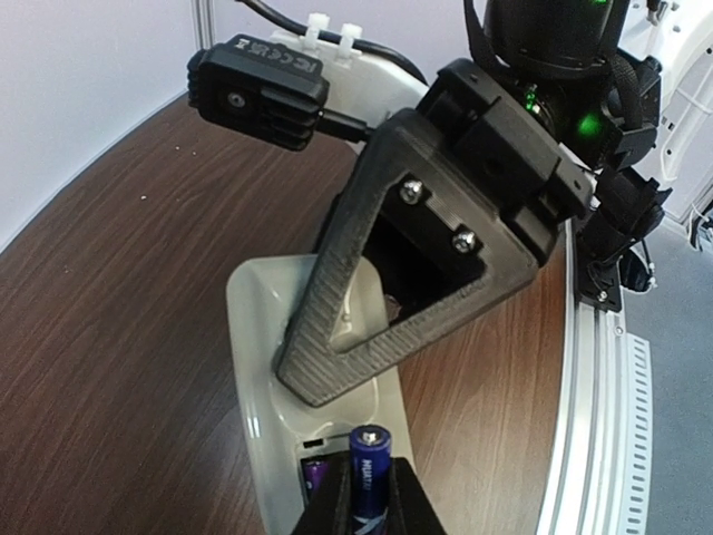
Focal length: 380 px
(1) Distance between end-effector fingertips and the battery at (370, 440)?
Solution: 0.017 m.
